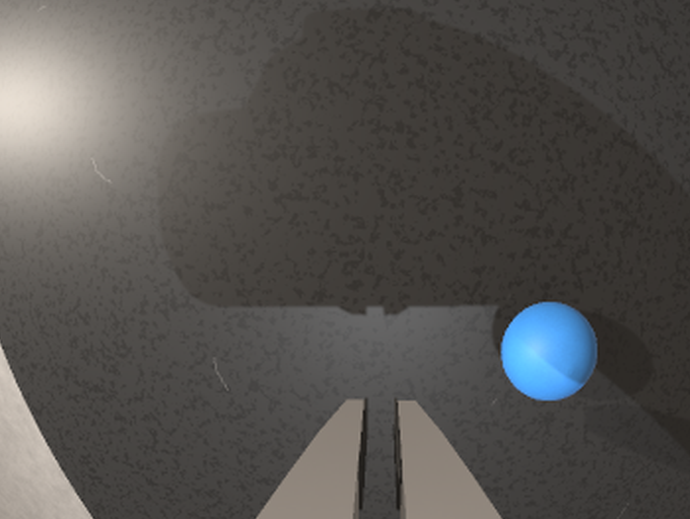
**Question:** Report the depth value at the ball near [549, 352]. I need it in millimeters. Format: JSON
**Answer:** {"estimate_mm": 132}

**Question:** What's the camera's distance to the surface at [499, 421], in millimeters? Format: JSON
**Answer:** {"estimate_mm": 176}

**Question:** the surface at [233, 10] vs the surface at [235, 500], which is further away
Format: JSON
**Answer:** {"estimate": "surface at [235, 500]"}

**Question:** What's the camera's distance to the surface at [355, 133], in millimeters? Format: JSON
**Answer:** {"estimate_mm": 160}

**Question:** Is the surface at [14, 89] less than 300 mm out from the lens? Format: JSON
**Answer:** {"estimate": true}

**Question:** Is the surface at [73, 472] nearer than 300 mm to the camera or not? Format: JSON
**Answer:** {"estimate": true}

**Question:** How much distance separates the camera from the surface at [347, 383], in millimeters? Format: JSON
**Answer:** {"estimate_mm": 178}

